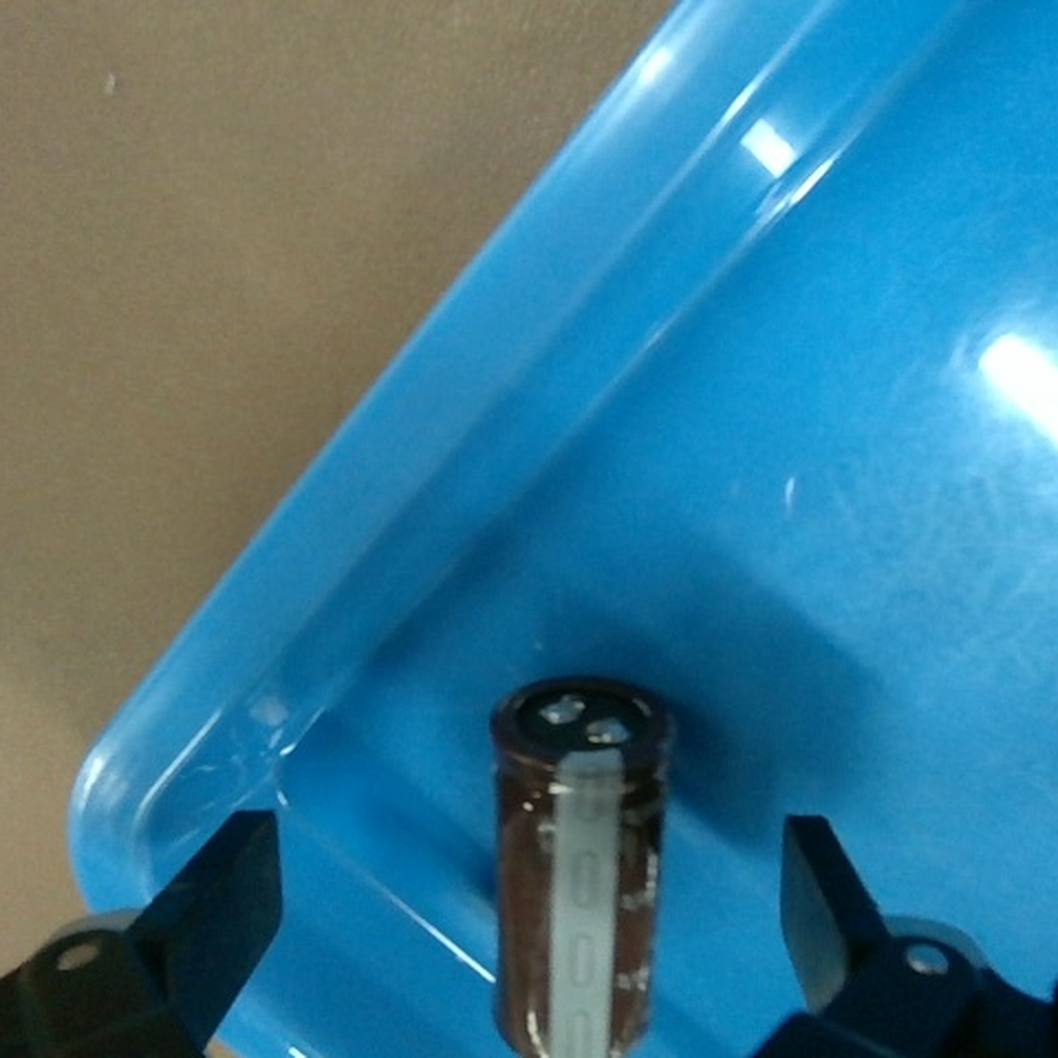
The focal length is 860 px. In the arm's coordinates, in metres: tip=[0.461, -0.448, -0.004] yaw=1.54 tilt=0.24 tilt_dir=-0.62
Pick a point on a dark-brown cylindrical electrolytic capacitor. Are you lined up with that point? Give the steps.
Dark-brown cylindrical electrolytic capacitor: at (578, 862)
Where the gripper would land: (530, 861)
Offset right in the image ≈ 0.013 m
Offset up in the image ≈ 0.019 m
Image right, in the arm's axes = (cos(yaw), sin(yaw)) = (cos(1.54), sin(1.54)) = (0.031, 1.000)
Image up, in the arm's axes = (-sin(yaw), cos(yaw)) = (-1.000, 0.031)
Move = offset right × image right + offset up × image up = 0.013 × (0.031, 1.000) + 0.019 × (-1.000, 0.031) = (-0.019, 0.014) m
Target = tip + move = (0.461, -0.448) + (-0.019, 0.014) = (0.442, -0.434) m
Distance to move = √((-0.019)² + 0.014²) = 0.024 m
Lined up (within 0.02 m)? 0.024 ≥ 0.02, so no
